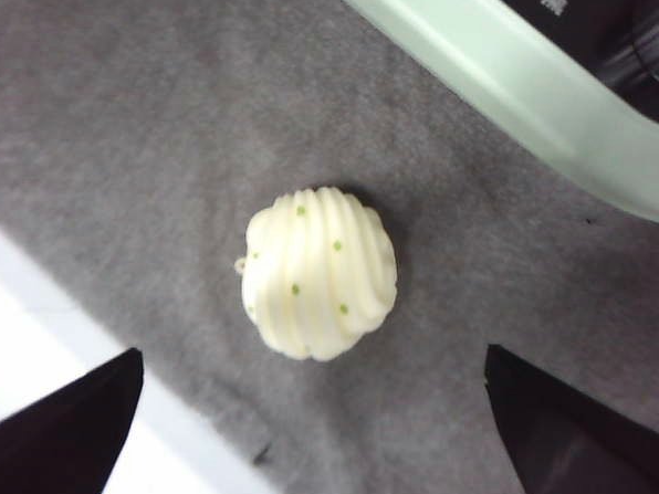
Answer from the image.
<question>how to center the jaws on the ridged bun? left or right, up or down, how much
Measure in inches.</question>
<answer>Move 0.0 in right and 0.3 in up.</answer>
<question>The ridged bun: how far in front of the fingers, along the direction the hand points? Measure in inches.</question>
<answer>That'd be 1.5 in.</answer>
